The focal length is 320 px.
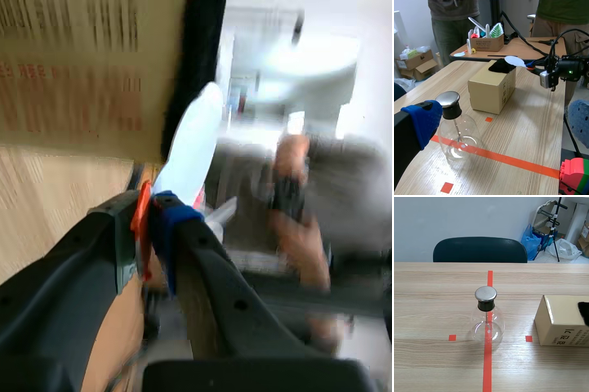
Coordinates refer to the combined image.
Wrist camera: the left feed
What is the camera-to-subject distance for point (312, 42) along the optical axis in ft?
7.345

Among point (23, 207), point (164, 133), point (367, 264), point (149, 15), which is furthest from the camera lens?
point (367, 264)

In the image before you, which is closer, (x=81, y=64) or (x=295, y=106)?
(x=81, y=64)

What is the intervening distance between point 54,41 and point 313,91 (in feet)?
8.389

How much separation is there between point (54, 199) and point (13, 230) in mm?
53

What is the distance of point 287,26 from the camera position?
2230mm

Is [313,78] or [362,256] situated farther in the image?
[313,78]

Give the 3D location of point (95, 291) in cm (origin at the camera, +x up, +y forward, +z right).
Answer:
(-2.4, 8.0, -2.6)

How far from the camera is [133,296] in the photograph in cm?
59.2

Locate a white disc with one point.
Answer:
(190, 143)

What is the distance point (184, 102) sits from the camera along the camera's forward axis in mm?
127

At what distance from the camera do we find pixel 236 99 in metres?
2.413

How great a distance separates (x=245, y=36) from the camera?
7.474 feet

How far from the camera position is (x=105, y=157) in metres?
0.151

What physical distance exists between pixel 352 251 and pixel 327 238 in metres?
0.079

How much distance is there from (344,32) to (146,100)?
100.62 inches

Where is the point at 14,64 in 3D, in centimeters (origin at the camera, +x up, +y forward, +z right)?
(5.4, 12.7, -7.5)

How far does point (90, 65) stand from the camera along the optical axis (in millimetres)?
122
